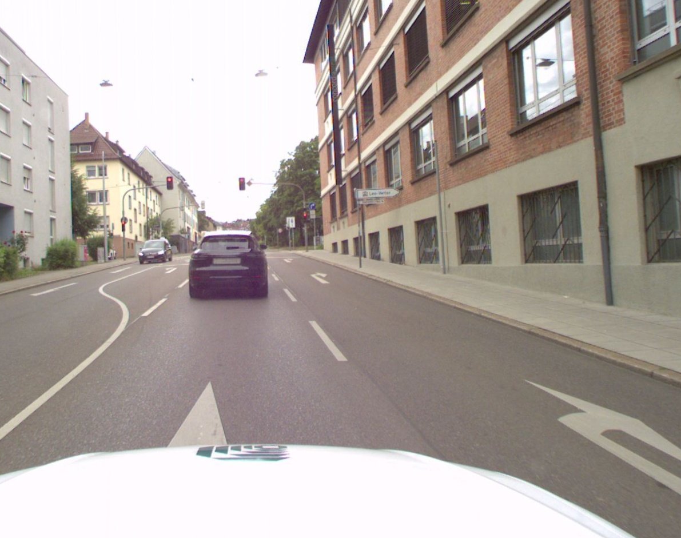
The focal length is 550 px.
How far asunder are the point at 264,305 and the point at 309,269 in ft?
40.3

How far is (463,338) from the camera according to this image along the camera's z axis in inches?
335

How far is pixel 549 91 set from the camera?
1512 centimetres

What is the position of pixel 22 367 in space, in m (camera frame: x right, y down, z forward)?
(-3.89, 1.20, 6.24)

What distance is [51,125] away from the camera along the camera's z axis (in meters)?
35.3

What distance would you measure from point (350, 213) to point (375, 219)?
6.17 metres

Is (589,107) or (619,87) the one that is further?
(589,107)

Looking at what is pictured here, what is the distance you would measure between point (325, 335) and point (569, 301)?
5.35 m

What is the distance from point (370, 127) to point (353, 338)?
827 inches

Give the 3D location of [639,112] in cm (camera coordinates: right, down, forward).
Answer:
(465, -251, 989)

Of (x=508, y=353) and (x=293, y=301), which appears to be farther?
(x=293, y=301)

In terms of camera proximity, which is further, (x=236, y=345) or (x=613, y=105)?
(x=613, y=105)

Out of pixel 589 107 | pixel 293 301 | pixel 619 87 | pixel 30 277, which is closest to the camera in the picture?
pixel 619 87

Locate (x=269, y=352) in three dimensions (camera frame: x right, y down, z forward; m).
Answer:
(-0.97, 1.06, 7.20)

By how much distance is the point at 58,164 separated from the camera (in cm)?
3617

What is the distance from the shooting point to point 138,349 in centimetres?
729

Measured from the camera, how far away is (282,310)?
36.6ft

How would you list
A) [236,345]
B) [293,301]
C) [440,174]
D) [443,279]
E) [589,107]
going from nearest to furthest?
1. [236,345]
2. [589,107]
3. [293,301]
4. [443,279]
5. [440,174]

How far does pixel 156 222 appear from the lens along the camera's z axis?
241ft

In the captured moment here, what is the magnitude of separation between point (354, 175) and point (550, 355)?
2580cm

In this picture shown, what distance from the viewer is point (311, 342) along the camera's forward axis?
7898 mm

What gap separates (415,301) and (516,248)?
119 inches

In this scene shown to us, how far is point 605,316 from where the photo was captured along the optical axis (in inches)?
380
